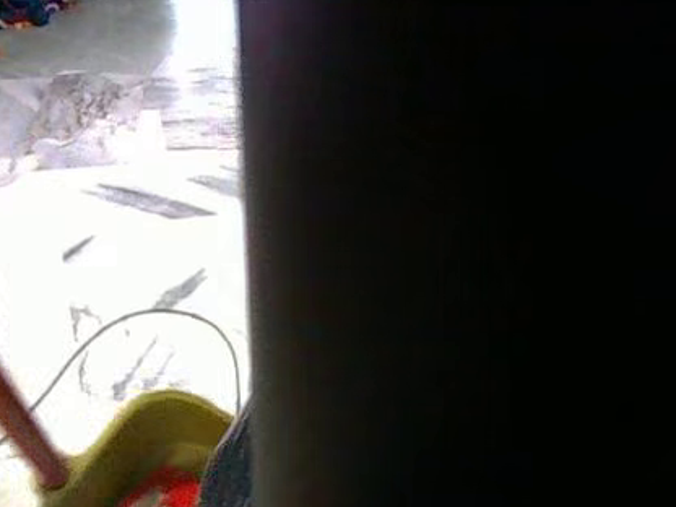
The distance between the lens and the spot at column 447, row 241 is 5.5 centimetres.
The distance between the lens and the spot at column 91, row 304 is 127.4 centimetres.
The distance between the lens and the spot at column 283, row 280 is 5.8 centimetres.
